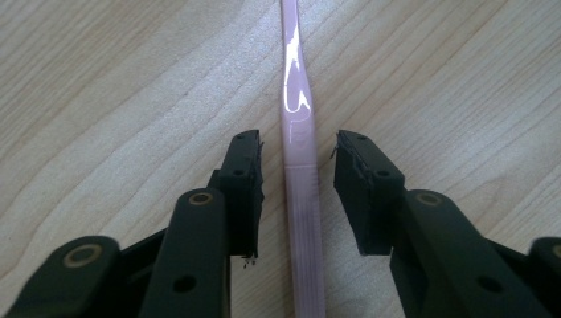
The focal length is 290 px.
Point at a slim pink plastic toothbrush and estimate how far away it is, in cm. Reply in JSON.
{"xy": [298, 129], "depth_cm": 11.6}
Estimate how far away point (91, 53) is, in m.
0.11
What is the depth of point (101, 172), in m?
0.12
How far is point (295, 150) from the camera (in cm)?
11.7
